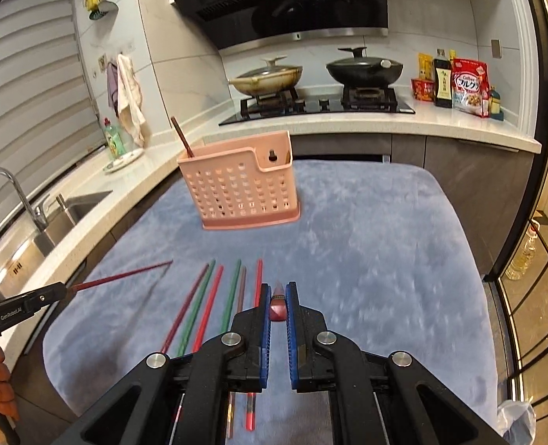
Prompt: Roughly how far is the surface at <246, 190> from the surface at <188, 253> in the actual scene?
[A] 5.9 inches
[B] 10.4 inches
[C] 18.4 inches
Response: [A] 5.9 inches

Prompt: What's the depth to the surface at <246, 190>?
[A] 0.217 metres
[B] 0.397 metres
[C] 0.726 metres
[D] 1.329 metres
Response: [B] 0.397 metres

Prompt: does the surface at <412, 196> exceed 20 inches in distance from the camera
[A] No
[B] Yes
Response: [A] No

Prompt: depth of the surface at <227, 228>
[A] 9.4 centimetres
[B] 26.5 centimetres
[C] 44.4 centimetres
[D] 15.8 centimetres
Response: [C] 44.4 centimetres

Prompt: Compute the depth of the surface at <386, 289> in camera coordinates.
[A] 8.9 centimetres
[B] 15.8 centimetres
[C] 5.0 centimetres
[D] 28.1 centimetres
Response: [D] 28.1 centimetres

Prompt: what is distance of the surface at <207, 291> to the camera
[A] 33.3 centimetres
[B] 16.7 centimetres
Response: [A] 33.3 centimetres

